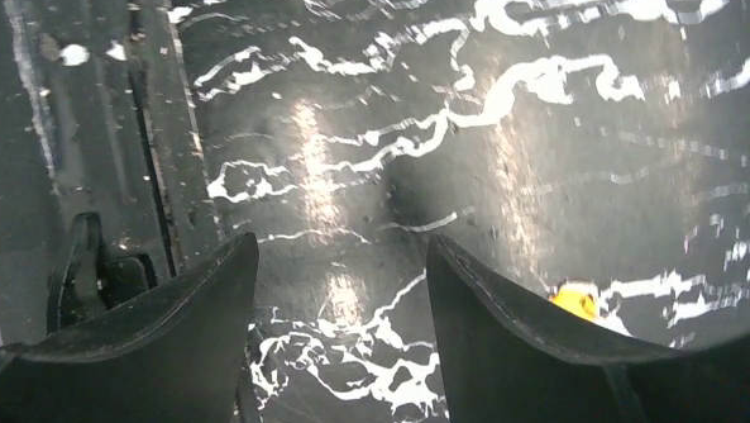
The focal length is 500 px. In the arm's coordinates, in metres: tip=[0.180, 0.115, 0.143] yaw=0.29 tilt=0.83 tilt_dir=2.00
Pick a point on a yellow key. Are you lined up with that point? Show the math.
Yellow key: at (576, 302)
Where the gripper would land if lowered vertically: (377, 205)
Offset right in the image ≈ 0.108 m
Offset up in the image ≈ -0.050 m
Image right, in the arm's axes = (cos(yaw), sin(yaw)) = (cos(0.29), sin(0.29)) = (0.958, 0.286)
Image up, in the arm's axes = (-sin(yaw), cos(yaw)) = (-0.286, 0.958)
Move = offset right × image right + offset up × image up = 0.108 × (0.958, 0.286) + (-0.050) × (-0.286, 0.958) = (0.118, -0.017) m
Goal = tip + move = (0.180, 0.115) + (0.118, -0.017) = (0.298, 0.098) m
Length of the move = √(0.118² + (-0.017)²) = 0.119 m
Lined up (within 0.02 m)? 0.119 ≥ 0.02, so no
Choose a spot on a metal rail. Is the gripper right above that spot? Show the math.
Metal rail: at (129, 124)
Where the gripper would land if lowered vertically: (377, 205)
Offset right in the image ≈ -0.154 m
Offset up in the image ≈ 0.047 m
Image right, in the arm's axes = (cos(yaw), sin(yaw)) = (cos(0.29), sin(0.29)) = (0.958, 0.286)
Image up, in the arm's axes = (-sin(yaw), cos(yaw)) = (-0.286, 0.958)
Move = offset right × image right + offset up × image up = -0.154 × (0.958, 0.286) + 0.047 × (-0.286, 0.958) = (-0.161, 0.001) m
Goal = tip + move = (0.180, 0.115) + (-0.161, 0.001) = (0.019, 0.116) m
Length of the move = √((-0.161)² + 0.001²) = 0.161 m
Lined up (within 0.02 m)? 0.161 ≥ 0.02, so no
